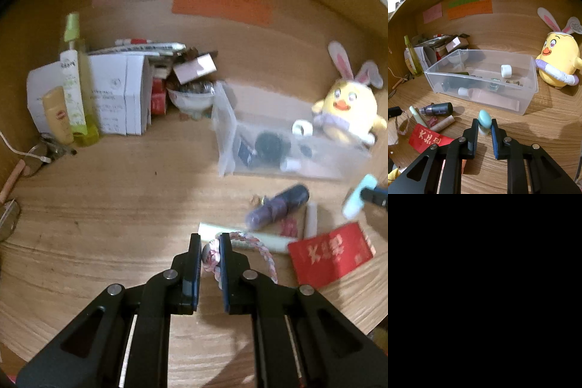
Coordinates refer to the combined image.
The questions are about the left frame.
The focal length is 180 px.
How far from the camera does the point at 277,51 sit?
291 millimetres

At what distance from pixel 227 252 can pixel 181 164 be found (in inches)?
6.56

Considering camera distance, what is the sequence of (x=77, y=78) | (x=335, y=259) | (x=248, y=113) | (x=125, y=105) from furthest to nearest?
1. (x=248, y=113)
2. (x=125, y=105)
3. (x=77, y=78)
4. (x=335, y=259)

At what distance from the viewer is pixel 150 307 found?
56mm

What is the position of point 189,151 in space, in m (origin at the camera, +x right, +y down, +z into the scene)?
(-0.007, -0.062, 0.262)

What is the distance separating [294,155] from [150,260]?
8.13 inches

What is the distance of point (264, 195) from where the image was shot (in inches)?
8.51

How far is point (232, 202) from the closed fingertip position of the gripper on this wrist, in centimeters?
8.5

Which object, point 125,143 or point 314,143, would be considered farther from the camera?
point 125,143

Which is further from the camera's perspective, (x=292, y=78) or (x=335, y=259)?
(x=292, y=78)

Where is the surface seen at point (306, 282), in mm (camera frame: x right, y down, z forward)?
(99, 81, 127)

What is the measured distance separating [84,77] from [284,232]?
13.23 inches

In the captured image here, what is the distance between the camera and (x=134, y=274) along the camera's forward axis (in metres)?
0.14

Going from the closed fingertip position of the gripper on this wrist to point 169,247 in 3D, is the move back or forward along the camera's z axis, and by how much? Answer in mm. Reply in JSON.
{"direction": "forward", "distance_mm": 35}

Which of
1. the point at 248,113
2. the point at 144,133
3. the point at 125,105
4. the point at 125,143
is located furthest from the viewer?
the point at 248,113

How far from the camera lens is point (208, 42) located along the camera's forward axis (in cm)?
28.7

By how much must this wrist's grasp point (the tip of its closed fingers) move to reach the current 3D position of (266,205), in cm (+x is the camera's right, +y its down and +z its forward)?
(6.3, -2.2, 5.0)

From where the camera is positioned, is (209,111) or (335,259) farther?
(209,111)

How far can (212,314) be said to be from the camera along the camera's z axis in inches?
4.96

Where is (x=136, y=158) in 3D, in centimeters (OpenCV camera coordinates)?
(-8.1, -4.8, 24.4)

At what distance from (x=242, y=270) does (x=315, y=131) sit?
0.40 metres

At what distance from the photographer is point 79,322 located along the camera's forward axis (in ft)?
0.15

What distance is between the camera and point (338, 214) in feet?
0.66

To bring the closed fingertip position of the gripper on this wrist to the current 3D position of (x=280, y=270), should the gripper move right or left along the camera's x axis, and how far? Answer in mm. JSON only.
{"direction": "right", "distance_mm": 71}

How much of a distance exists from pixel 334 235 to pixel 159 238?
18.8 cm

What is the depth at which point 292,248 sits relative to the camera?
0.15 meters

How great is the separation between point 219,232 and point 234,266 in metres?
0.08
